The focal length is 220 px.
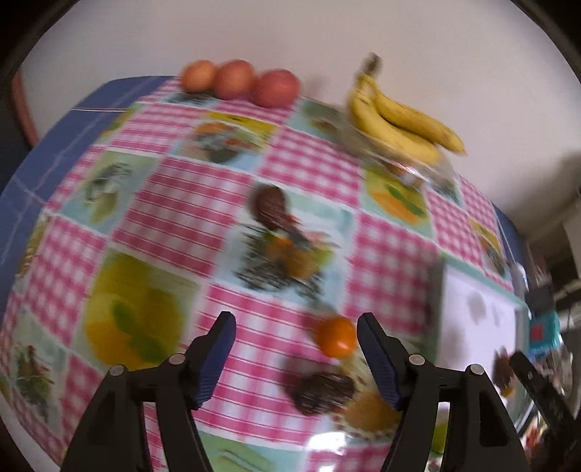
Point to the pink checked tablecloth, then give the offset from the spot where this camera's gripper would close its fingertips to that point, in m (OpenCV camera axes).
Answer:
(309, 171), offset (0.019, -0.135, 0.124)

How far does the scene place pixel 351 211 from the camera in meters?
0.243

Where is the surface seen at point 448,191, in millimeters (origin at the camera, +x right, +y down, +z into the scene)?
(293, -121, 336)

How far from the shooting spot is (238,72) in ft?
0.854

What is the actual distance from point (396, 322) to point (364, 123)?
0.774ft

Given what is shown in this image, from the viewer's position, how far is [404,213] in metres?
0.263

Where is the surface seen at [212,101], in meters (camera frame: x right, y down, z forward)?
(-0.139, -0.261, 0.295)

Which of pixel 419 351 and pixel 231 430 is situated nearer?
pixel 231 430

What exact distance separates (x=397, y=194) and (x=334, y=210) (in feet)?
0.367

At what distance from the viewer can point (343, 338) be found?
161 millimetres

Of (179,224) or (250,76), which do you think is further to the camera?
(250,76)

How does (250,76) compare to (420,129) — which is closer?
(420,129)

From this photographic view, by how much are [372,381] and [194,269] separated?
0.636 feet

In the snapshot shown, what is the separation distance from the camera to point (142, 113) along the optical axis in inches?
9.83

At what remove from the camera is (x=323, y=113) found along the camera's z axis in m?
0.337

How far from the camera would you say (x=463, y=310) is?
0.224m

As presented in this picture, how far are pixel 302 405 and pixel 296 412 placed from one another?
29 mm

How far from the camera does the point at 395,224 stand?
0.250 m
